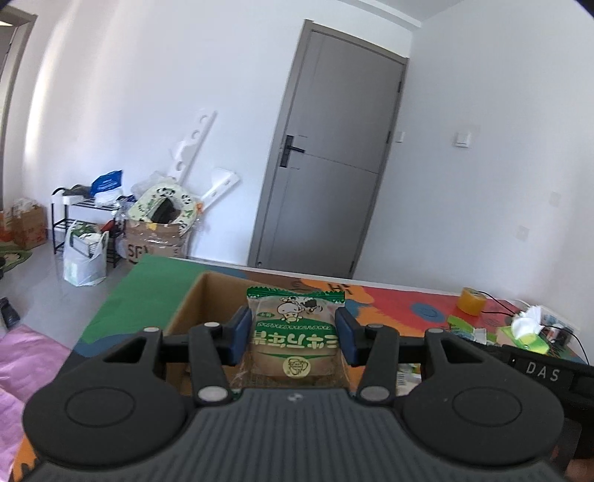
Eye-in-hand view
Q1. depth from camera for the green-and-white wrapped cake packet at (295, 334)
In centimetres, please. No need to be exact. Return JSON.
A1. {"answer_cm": 12}

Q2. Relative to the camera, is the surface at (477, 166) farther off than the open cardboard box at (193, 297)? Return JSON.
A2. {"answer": true}

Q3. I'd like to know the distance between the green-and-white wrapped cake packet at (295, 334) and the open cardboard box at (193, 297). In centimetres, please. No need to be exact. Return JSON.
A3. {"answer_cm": 17}

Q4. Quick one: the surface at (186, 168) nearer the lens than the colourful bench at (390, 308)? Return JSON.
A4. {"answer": false}

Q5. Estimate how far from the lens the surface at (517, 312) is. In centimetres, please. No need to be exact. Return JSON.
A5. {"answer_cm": 67}

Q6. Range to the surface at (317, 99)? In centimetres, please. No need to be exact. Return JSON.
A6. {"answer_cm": 171}

